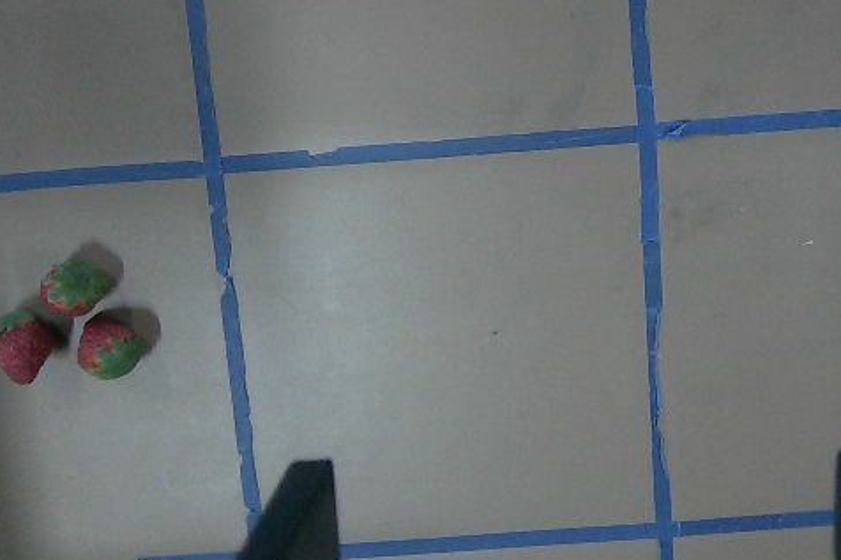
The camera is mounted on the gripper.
For alignment with the strawberry at (23, 340), what lateral step should the arm take? Reply in plain English.
Answer: Centering the tool tip on the strawberry at (23, 340) calls for a sideways translation of 286 mm to the left.
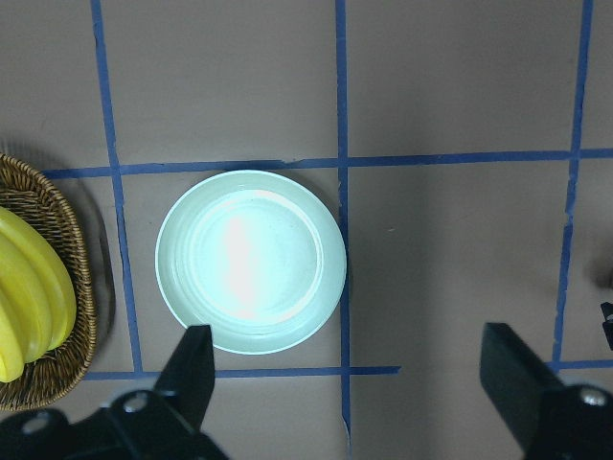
For alignment with the plate at (252, 258), what lateral step should the arm take? Reply in plain English.
Answer: Centering the tool tip on the plate at (252, 258) calls for a sideways translation of 85 mm to the left.
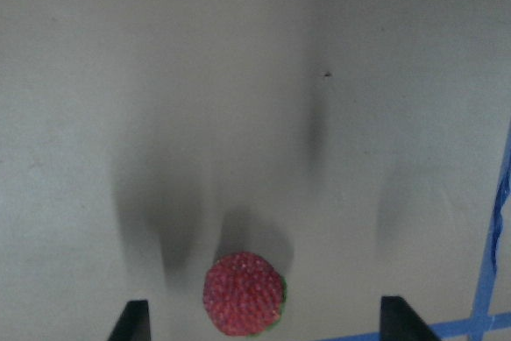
For alignment with the strawberry at (244, 288), what lateral step should the arm take? Reply in plain English.
Answer: Centering the tool tip on the strawberry at (244, 288) calls for a sideways translation of 7 mm to the left.
